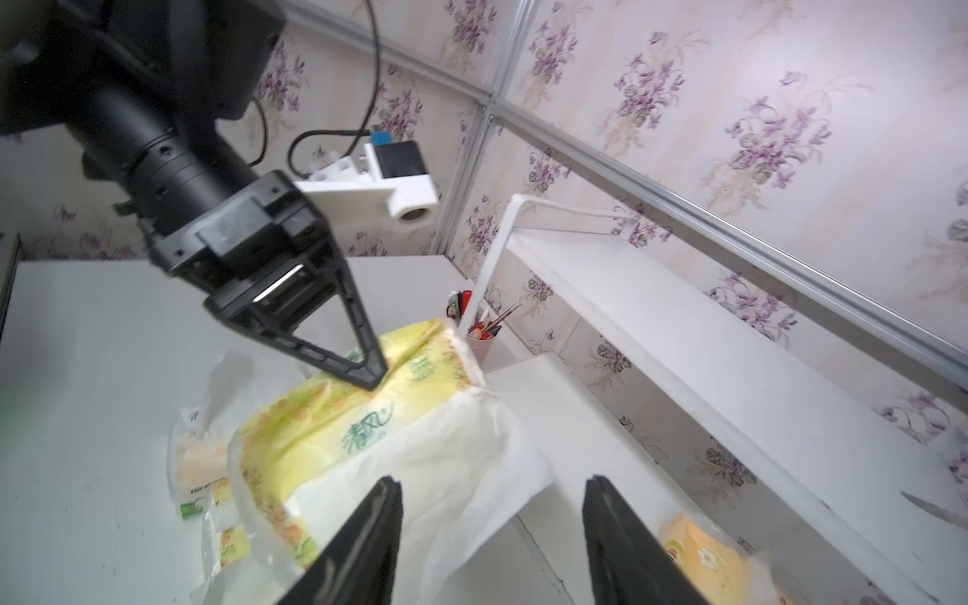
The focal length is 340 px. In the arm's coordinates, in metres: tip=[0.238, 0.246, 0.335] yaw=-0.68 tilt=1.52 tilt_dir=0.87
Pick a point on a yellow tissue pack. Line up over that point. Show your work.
Yellow tissue pack: pixel (330, 419)
Where the gripper would land: (489, 493)
Offset right in the picture: about -0.061 m
Offset up in the picture: about 0.066 m
Picture right, in the arm's axes = (cos(yaw), sin(yaw)) = (cos(-0.68), sin(-0.68)) = (0.778, -0.629)
Picture up, in the arm's axes = (-sin(yaw), cos(yaw)) = (0.629, 0.778)
Move = offset right * picture right + offset up * picture up = -0.061 * (0.778, -0.629) + 0.066 * (0.629, 0.778) = (-0.006, 0.090) m
Target = tip + move = (0.238, 0.246) + (-0.006, 0.090) = (0.232, 0.336) m
Distance to move = sqrt((-0.006)^2 + 0.090^2) = 0.090 m
Lined up to begin with (within 0.02 m)? 0.090 >= 0.02, so no
